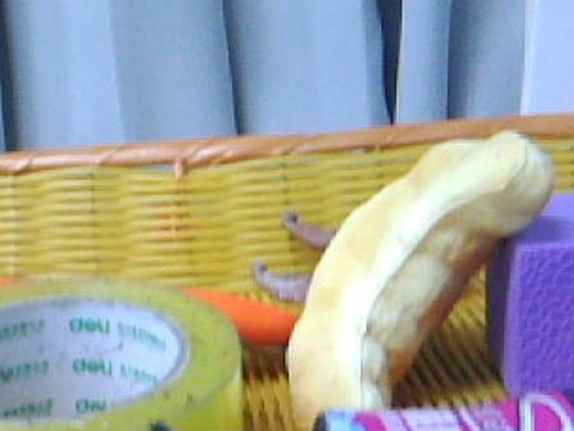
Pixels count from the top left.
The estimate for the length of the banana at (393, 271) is 0.114 meters.
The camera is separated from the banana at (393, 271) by 0.314 meters.
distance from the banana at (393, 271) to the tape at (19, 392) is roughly 0.133 meters
